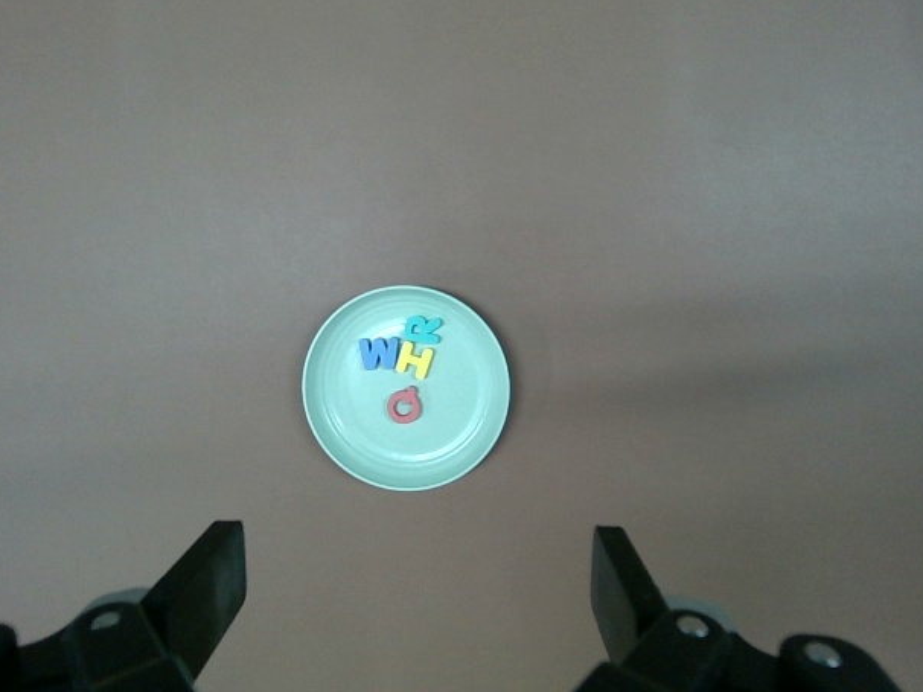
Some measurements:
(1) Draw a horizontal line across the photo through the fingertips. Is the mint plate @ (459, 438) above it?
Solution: yes
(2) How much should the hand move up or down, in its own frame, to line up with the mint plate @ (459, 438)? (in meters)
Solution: 0.080 meters down
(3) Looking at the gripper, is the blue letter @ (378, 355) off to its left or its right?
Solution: left
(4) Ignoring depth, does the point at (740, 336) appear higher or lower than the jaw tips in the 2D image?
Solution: higher
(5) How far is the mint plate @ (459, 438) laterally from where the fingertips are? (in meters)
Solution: 0.012 meters right
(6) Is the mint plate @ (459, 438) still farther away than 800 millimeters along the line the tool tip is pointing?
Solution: no
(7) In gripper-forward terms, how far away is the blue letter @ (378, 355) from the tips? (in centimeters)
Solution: around 42.1 centimeters
